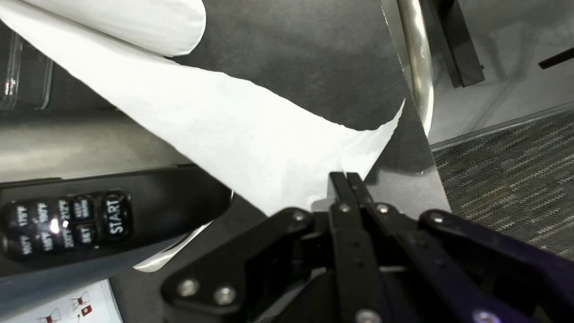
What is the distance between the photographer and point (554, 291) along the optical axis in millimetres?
89

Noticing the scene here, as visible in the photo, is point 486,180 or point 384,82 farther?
point 486,180

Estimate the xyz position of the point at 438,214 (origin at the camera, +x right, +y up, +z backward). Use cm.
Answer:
(5.6, -2.0, -12.2)

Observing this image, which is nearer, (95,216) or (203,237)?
(95,216)

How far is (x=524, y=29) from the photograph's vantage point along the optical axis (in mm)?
1023

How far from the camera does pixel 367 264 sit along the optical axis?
0.09m

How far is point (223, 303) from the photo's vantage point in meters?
0.09

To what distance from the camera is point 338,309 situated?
0.249ft

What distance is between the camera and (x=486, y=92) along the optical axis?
1.08 meters

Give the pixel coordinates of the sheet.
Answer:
[251,121]

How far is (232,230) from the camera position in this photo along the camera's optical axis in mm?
369

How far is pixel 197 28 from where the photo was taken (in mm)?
340

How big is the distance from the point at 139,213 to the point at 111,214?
0.01 meters

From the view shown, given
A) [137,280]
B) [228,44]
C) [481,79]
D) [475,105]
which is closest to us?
[228,44]

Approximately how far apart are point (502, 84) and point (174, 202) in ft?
3.92

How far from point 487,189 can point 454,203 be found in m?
0.12

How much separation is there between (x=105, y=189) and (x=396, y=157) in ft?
0.83

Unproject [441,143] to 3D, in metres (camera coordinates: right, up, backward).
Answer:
(0.532, 0.063, -1.138)
